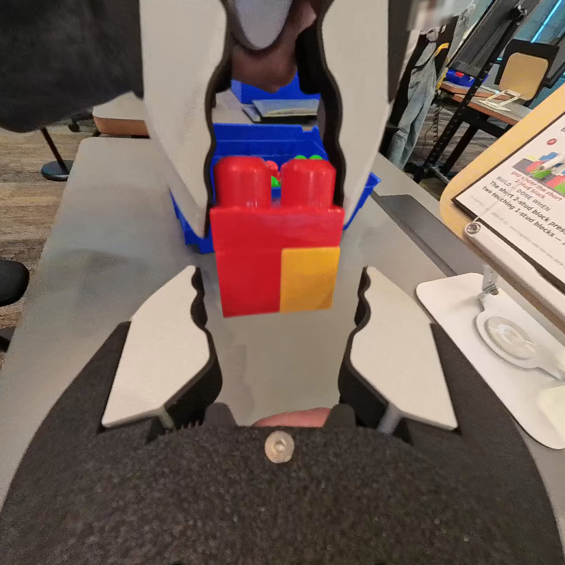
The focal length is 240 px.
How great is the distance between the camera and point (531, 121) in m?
0.247

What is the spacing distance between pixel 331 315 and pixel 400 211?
1.135ft

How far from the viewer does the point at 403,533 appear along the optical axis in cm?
3.9

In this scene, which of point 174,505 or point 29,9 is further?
point 29,9

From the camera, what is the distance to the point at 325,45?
0.290ft

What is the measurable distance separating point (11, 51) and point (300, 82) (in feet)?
0.652

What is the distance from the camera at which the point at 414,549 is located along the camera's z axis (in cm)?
3.7

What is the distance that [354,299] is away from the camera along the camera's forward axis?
0.339 m

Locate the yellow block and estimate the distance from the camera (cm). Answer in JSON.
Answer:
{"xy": [308, 278], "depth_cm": 12.6}

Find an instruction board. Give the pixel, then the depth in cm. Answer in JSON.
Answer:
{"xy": [519, 198], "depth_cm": 23.9}

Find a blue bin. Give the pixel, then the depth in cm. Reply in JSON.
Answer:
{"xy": [263, 137], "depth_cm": 44.3}

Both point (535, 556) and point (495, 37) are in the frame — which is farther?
point (495, 37)

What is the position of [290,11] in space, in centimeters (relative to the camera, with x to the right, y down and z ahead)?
(0.3, -12.2, 10.7)

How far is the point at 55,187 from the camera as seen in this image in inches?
57.87

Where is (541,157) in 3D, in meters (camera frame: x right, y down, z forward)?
(0.257, -0.123, 0.234)

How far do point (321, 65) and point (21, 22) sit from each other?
20.3 cm

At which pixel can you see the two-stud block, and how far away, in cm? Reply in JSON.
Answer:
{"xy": [275, 226], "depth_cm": 11.0}

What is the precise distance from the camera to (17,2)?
0.142m

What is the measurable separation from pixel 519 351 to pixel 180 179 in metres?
0.431

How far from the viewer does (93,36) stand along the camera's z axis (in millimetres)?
160

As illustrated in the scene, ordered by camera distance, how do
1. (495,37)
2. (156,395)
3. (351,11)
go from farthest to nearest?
(495,37) → (351,11) → (156,395)
